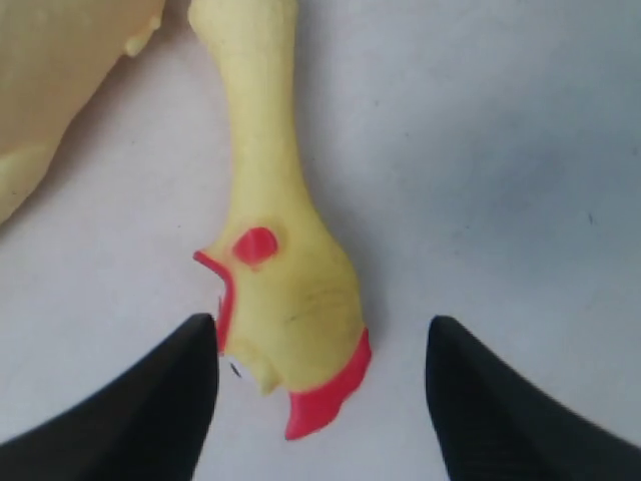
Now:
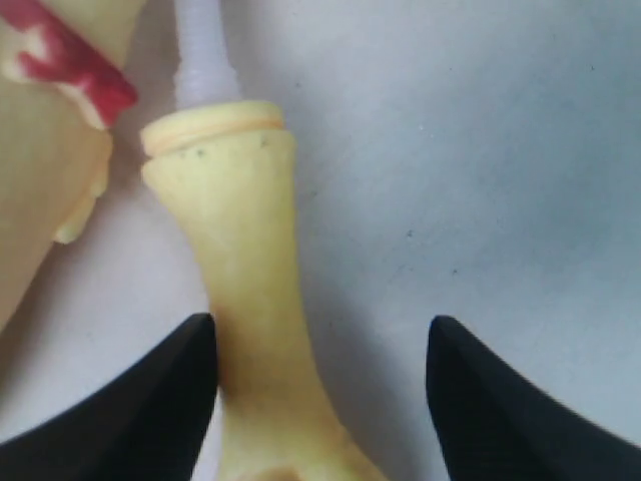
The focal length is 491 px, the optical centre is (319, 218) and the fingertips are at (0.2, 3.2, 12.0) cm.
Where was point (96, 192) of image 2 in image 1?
[154, 26]
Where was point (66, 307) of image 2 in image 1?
[117, 122]
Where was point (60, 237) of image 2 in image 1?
[128, 50]
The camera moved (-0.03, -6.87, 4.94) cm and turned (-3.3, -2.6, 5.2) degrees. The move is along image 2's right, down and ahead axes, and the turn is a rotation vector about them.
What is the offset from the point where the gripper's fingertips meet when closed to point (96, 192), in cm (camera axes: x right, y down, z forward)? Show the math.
Same point in image 1: (154, 26)
Lens distortion: small
Corrected for the turn = (154, 26) rotated by (3.3, 2.6, -5.2) degrees = (157, 11)
Shift in y = 11 - 192 = -181 px
Pixels from centre = 11 - 218 = -207 px
Depth = (focal length * move down - pixels from centre * move ahead) / shift = (491 * (-6.87) - (-207) * 4.94) / (-181) = (-3373.17 - (-1022.58)) / (-181) = -2350.59 / (-181) = 13.0 cm
Right of the camera = (x - centre x) * depth / focal length = (96 - 319) * 13.0 / 491 = -5.9 cm
Down from the camera = (y - centre y) * depth / focal length = (192 - 218) * 13.0 / 491 = -0.7 cm
From the fingertips = (right, down, depth) - fingertips = (-5.9, -0.7, 13.0) - (0.2, 3.2, 12.0) = (-6.1, -3.9, 1.0) cm
Would the fingertips close on that exact spot? no
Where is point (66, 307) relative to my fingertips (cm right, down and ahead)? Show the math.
Same point in image 1: (117, 122)
Lens distortion: small
Corrected for the turn = (117, 122) rotated by (3.3, 2.6, -5.2) degrees = (131, 112)
Shift in y = 112 - 307 = -195 px
Pixels from centre = 112 - 218 = -106 px
Depth = (focal length * move down - pixels from centre * move ahead) / shift = (491 * (-6.87) - (-106) * 4.94) / (-195) = (-3373.17 - (-523.64)) / (-195) = -2849.53 / (-195) = 14.6 cm
Right of the camera = (x - centre x) * depth / focal length = (66 - 319) * 14.6 / 491 = -7.5 cm
Down from the camera = (y - centre y) * depth / focal length = (307 - 218) * 14.6 / 491 = 2.6 cm
From the fingertips = (right, down, depth) - fingertips = (-7.5, 2.6, 14.6) - (0.2, 3.2, 12.0) = (-7.7, -0.6, 2.6) cm
Would the fingertips close on that exact spot? no
